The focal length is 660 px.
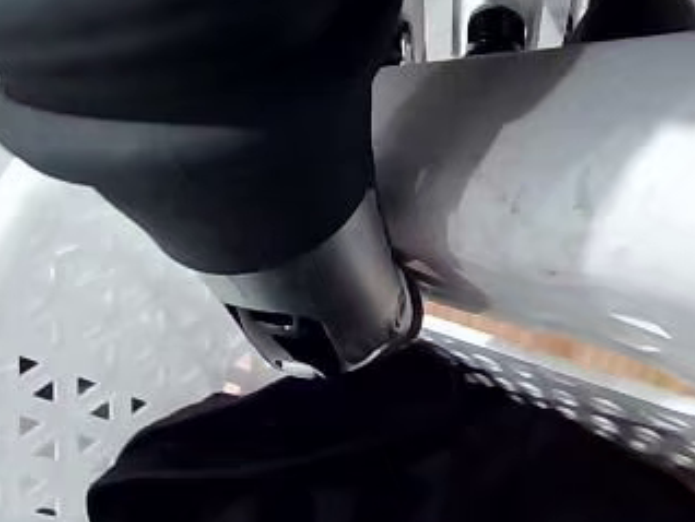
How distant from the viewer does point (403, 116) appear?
0.302 feet

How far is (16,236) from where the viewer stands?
0.598 feet

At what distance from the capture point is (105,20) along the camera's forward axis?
0.161ft

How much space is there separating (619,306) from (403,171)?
0.035m

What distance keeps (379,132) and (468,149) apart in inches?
0.61

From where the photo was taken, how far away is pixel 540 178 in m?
0.074

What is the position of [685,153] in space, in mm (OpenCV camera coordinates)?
(33, -10, 61)

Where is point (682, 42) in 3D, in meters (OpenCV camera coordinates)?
(0.036, -0.023, 0.065)

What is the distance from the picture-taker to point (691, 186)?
0.061 meters

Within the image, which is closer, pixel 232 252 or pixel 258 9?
pixel 258 9

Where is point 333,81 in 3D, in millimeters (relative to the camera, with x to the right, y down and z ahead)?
(-1, -16, 58)

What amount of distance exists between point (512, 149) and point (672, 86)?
0.81 inches

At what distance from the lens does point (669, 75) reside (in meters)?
0.063

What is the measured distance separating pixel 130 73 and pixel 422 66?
0.164ft

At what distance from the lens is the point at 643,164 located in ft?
0.211

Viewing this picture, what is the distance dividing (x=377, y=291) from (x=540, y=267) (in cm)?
2.4

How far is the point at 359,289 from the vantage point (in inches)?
3.44

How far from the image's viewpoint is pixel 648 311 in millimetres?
71
